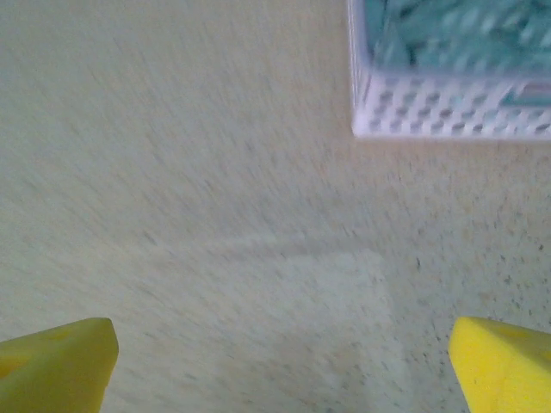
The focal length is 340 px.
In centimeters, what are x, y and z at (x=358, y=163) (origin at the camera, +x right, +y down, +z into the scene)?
(6.3, -3.5, 25.9)

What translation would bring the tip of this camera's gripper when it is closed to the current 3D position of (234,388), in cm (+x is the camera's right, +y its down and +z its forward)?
(-2.7, 7.5, 11.2)

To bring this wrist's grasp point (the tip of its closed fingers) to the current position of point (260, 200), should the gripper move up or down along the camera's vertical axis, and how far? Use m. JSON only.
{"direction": "up", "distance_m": 0.041}

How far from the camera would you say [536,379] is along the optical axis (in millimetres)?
64

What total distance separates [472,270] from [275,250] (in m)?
0.13

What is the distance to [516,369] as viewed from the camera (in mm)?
69

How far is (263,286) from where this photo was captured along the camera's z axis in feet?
0.74

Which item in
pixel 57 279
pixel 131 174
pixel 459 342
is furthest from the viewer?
pixel 131 174

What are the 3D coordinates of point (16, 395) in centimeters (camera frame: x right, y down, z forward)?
(-4.8, 3.4, 6.1)

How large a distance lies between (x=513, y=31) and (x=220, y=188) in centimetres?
24.0

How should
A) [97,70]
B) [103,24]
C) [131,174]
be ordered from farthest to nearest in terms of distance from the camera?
[103,24], [97,70], [131,174]

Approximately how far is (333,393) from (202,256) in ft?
0.40

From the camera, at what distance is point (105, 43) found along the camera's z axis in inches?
12.61

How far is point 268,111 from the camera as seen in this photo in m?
0.28

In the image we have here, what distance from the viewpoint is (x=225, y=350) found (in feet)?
0.70

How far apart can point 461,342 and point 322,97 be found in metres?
0.24

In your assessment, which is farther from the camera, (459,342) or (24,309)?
(24,309)

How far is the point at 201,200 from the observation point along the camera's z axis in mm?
253

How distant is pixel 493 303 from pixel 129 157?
284 millimetres

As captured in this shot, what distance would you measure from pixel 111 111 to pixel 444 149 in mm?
277

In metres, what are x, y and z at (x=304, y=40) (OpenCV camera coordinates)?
(0.026, -0.157, 0.310)

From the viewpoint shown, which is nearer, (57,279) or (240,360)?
(240,360)

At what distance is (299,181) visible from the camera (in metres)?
0.26

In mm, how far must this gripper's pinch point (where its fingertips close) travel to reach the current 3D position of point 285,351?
130

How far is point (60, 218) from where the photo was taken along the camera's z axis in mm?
252

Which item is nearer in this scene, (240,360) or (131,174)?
(240,360)

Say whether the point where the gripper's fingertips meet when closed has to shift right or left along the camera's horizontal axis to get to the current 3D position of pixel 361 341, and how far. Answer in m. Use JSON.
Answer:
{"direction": "right", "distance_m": 0.052}
